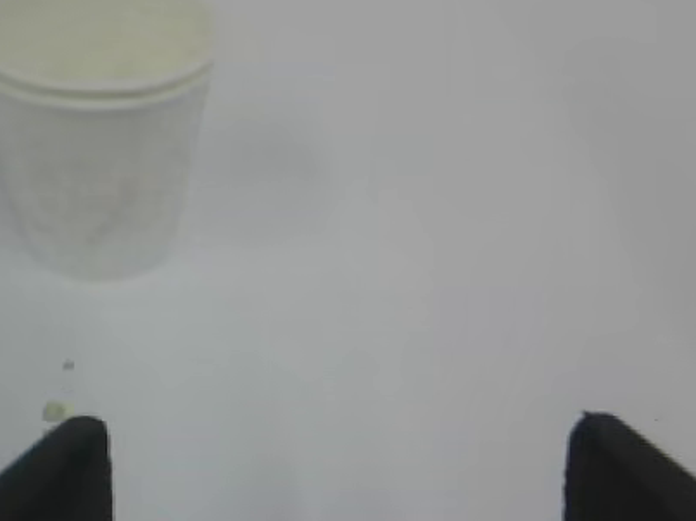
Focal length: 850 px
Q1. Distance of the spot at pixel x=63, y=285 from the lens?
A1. 28.4cm.

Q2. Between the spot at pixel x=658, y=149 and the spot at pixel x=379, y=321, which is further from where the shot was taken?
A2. The spot at pixel x=658, y=149.

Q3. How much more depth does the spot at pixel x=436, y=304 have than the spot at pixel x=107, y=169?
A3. 5.8cm.

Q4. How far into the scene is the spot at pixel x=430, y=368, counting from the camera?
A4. 28.6cm.

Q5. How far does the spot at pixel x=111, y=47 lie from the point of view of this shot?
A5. 28.9cm.

